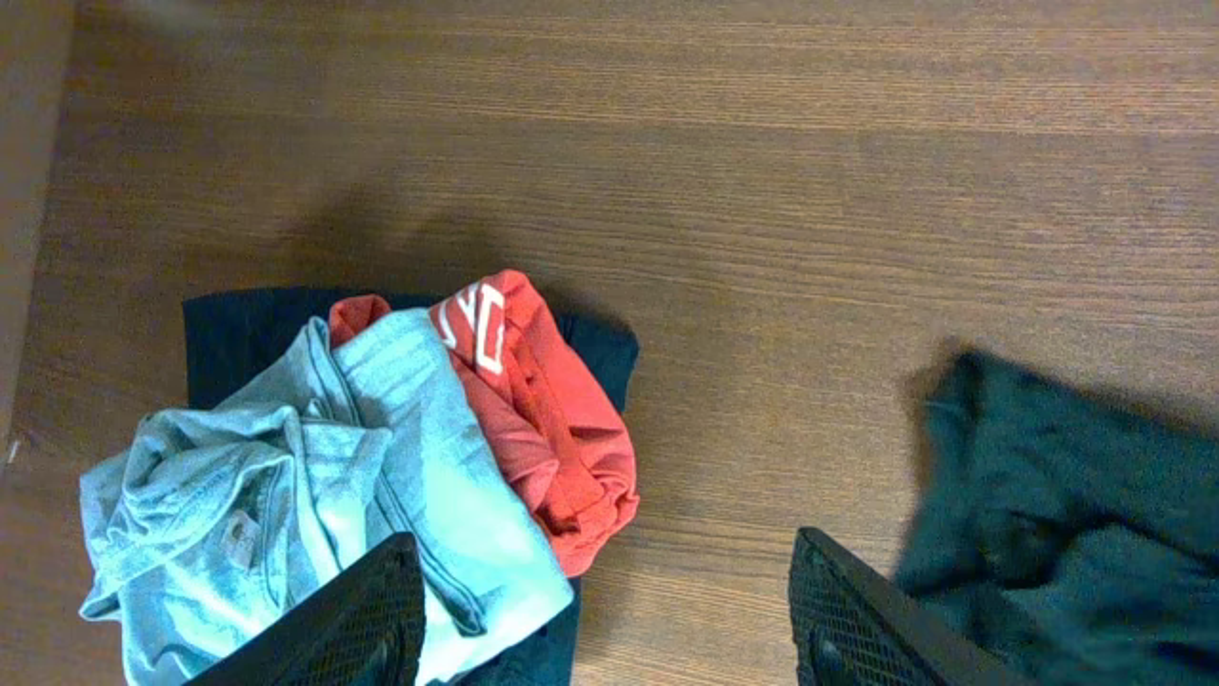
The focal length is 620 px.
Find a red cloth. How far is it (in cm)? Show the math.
Pixel: (553, 425)
Opposite edges: (461, 291), (615, 530)
Span in pixels = √((615 - 461)² + (530 - 291)²) = 284 px
Real span ≈ 15.3 cm
Depth = focal length × real span / span in pixels = 620 × 15.3 / 284 = 33.4 cm
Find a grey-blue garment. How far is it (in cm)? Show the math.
Pixel: (256, 488)
Opposite edges: (125, 633), (486, 444)
Span in pixels = √((486 - 125)² + (633 - 444)²) = 407 px
Real span ≈ 17.7 cm
Depth = focal length × real span / span in pixels = 620 × 17.7 / 407 = 27.0 cm
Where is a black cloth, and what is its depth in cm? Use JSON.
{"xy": [242, 322], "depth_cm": 37.8}
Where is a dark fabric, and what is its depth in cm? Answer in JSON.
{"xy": [1059, 559], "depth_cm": 32.7}
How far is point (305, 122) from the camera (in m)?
0.455
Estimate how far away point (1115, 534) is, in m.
0.320
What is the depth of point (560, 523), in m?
0.319
